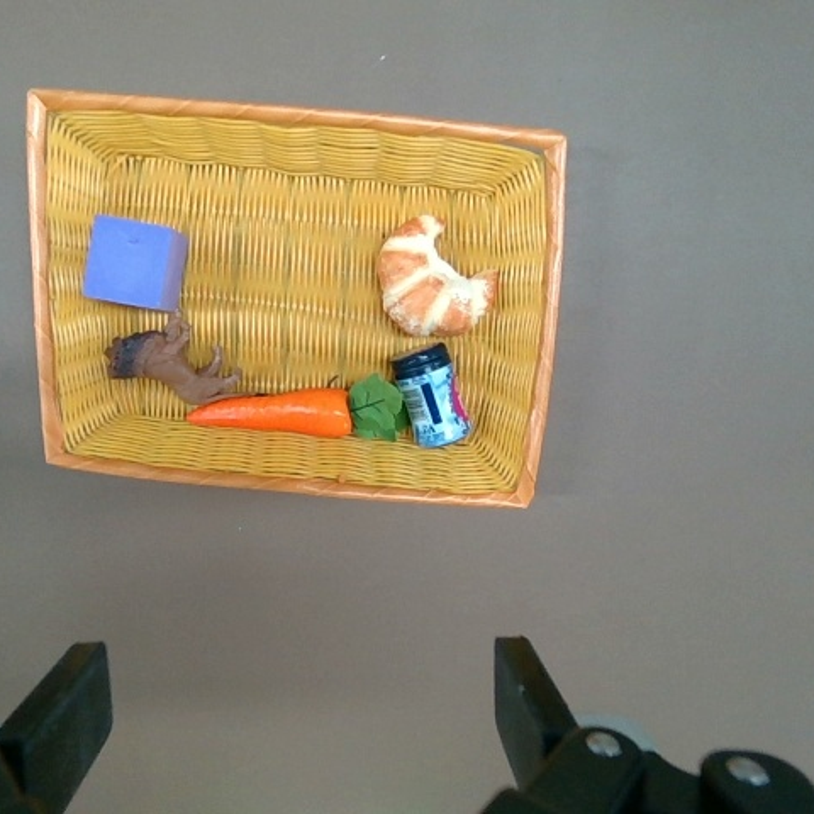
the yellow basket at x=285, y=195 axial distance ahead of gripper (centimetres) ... 39
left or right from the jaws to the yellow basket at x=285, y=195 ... left
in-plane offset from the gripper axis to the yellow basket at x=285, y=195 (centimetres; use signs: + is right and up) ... [-4, 19]
